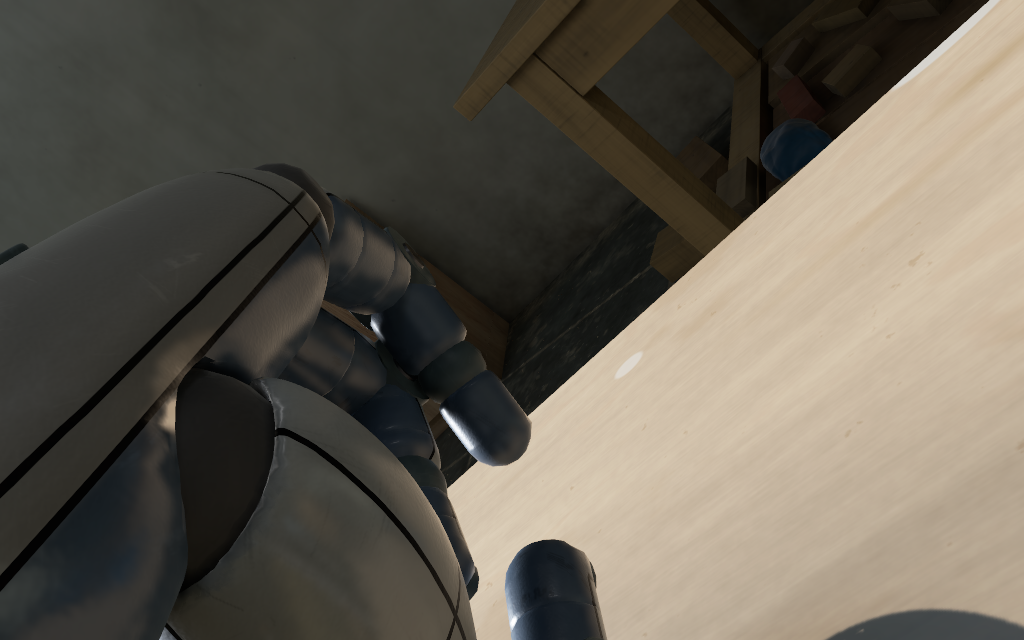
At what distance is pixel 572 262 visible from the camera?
10.625ft

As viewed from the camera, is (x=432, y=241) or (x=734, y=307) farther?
(x=432, y=241)

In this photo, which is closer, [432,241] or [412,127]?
[412,127]

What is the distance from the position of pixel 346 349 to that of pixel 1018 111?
38.6cm

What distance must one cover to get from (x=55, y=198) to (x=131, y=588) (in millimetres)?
3667

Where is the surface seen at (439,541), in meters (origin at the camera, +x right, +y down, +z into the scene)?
(-0.008, 0.024, 0.094)

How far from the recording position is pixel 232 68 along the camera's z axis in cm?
296.5

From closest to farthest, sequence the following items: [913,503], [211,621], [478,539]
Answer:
[211,621] → [913,503] → [478,539]

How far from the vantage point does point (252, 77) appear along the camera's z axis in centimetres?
297.6

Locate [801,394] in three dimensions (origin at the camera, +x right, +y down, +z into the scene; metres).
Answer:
(0.139, 0.036, 0.408)

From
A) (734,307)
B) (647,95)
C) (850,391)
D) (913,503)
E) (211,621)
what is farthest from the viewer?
(647,95)

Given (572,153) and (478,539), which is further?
(572,153)

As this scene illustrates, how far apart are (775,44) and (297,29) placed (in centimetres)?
156.6

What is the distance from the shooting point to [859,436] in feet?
1.178

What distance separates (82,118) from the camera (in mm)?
3095

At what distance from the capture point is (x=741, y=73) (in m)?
2.685

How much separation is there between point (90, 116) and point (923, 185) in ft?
10.647

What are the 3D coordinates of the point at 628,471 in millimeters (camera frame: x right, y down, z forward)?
(67, 88, 493)

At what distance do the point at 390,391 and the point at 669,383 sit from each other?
375 millimetres

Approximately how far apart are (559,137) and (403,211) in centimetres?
64.9

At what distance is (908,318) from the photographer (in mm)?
380

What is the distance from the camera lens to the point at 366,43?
289.0cm

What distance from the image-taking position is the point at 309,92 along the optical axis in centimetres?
298.9
